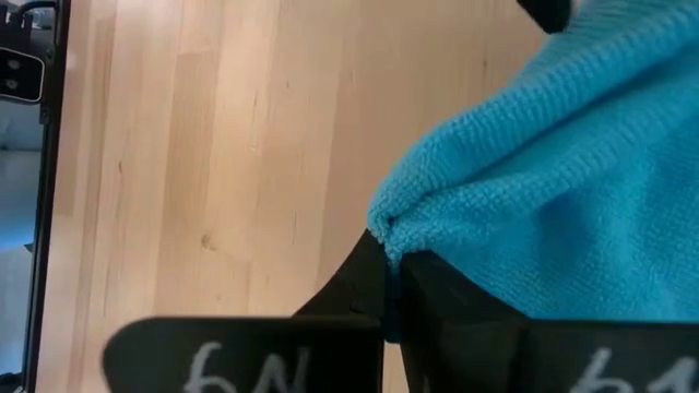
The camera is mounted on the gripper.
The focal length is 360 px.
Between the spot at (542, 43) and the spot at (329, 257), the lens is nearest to the spot at (542, 43).
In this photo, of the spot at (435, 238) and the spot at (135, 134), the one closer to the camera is the spot at (435, 238).
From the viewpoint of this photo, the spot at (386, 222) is 9.8 centimeters away.
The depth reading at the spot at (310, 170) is 19.6 centimeters.
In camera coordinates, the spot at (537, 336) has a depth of 3.5 centimeters.
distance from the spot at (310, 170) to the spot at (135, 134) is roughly 18.2 centimeters
